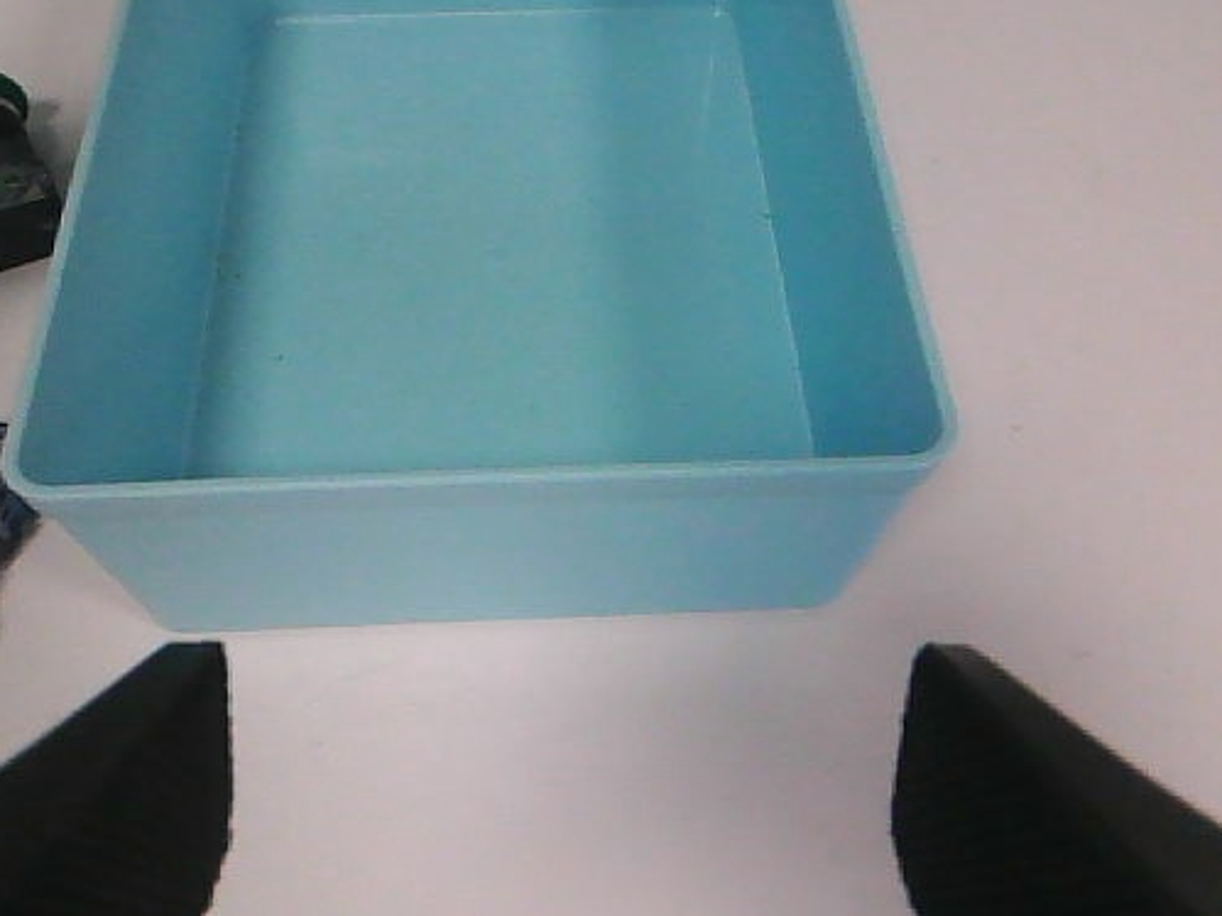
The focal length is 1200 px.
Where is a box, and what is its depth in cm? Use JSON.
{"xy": [483, 295], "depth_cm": 45.8}
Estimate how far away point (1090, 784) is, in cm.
8.7
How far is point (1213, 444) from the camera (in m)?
0.434
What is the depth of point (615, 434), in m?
0.425
